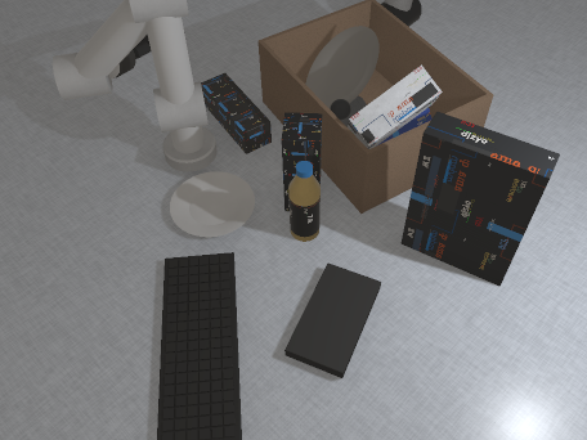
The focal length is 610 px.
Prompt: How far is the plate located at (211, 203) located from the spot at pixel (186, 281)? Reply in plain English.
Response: ~7.7 inches

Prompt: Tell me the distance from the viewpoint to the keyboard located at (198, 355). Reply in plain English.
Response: Estimated at 40.4 inches.

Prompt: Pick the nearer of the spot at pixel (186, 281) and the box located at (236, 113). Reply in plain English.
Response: The spot at pixel (186, 281), it seems.

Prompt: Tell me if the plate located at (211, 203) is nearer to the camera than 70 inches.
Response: Yep.

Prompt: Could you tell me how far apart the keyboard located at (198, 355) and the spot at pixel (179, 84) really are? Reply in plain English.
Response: I'd say 19.9 inches.

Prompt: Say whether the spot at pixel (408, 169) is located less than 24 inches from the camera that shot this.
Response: Nope.

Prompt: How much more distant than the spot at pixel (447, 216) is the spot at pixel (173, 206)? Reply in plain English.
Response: About 6.9 inches further away.

